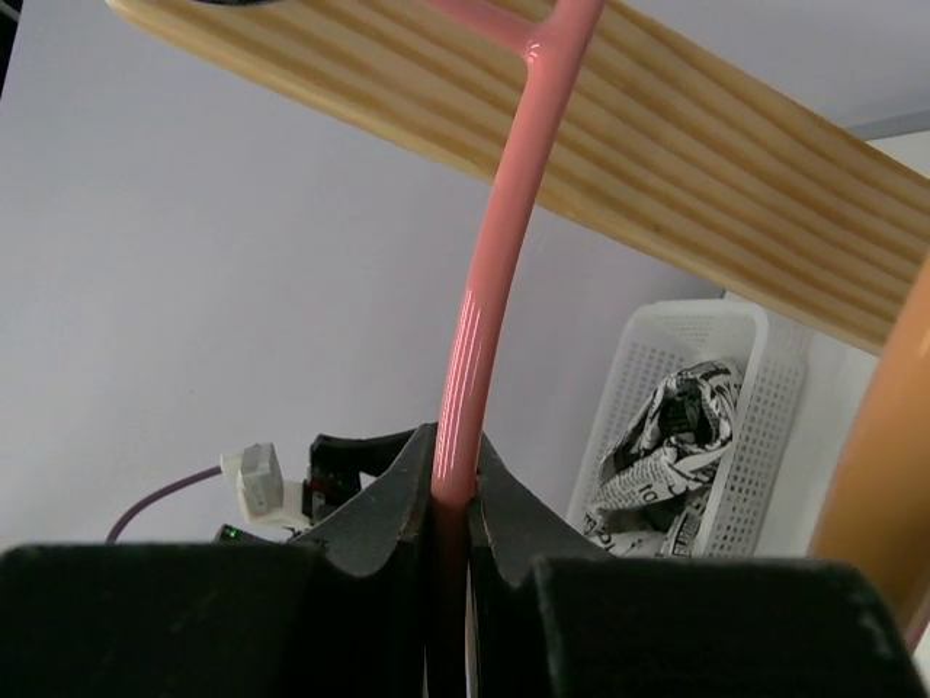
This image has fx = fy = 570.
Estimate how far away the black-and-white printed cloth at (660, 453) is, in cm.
57.0
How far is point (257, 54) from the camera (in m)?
0.11
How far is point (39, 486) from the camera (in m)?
0.73
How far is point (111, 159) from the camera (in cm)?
67.5
